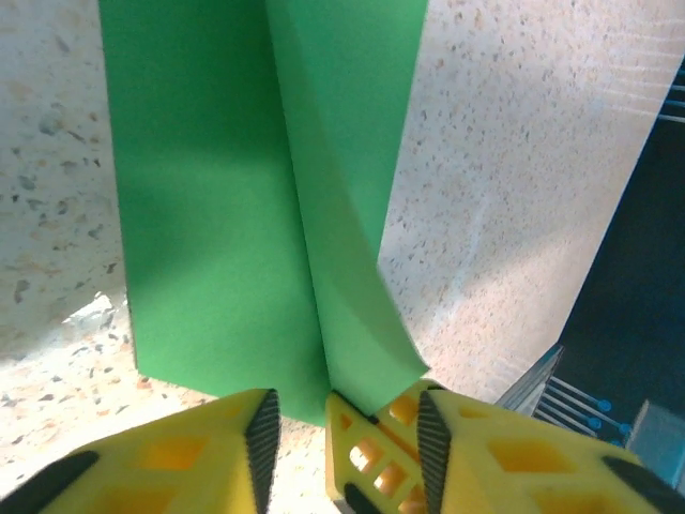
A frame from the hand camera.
Q1. The green sheet @ 231,313: left or right of the hand?
A1. left

